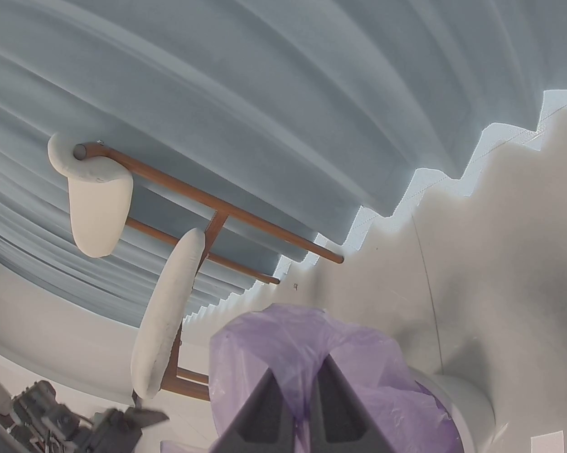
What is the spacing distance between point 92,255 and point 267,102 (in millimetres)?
713

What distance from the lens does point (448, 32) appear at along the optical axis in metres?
0.285

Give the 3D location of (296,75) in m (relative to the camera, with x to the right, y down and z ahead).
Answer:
(0.020, -0.283, 0.399)

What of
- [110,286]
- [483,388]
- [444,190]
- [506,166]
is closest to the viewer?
[483,388]

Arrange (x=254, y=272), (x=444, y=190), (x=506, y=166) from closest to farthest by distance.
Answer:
(x=506, y=166) → (x=444, y=190) → (x=254, y=272)

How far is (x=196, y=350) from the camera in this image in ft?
4.605

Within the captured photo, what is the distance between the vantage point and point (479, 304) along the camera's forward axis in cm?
34.1

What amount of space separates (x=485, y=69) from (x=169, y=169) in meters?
0.745

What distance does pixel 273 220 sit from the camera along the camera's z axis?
687 millimetres

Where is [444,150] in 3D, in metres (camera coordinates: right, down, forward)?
(0.328, -0.159, 0.408)

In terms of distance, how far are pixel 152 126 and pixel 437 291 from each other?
70.4cm

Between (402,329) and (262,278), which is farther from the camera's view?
(262,278)

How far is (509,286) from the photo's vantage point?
1.003ft

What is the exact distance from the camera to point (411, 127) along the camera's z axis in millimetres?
423

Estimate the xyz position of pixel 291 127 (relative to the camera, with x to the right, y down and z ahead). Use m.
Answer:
(0.014, -0.188, 0.430)

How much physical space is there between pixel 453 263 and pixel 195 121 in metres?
0.640

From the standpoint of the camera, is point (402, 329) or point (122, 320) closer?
point (402, 329)

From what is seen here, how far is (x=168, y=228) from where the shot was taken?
2.532 feet

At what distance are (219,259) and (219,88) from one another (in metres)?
0.609

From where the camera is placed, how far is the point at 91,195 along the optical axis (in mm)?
489

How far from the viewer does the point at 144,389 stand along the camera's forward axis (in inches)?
11.75

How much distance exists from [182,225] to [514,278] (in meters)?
0.910
